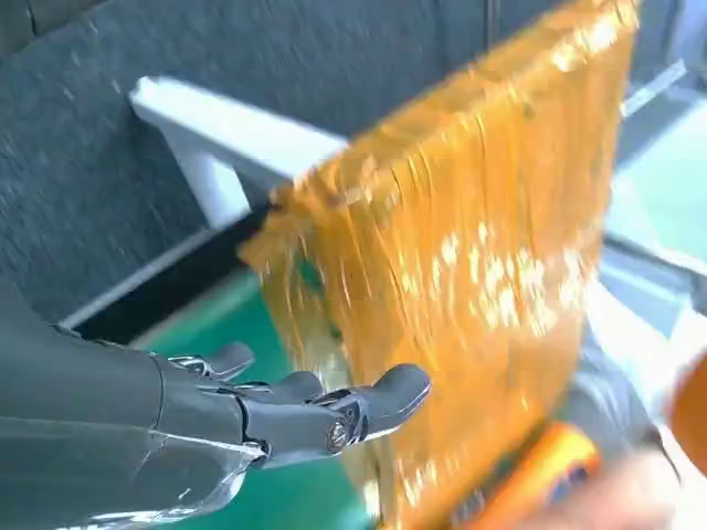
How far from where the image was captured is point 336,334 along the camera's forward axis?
252mm

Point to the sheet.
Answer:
[460,254]

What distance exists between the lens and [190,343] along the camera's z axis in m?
0.197

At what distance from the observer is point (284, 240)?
0.208 meters

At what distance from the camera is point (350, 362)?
0.265m

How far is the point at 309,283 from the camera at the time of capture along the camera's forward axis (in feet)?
0.745

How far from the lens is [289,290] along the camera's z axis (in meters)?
0.222

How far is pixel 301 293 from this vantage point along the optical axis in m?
0.226

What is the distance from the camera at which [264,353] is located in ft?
0.756
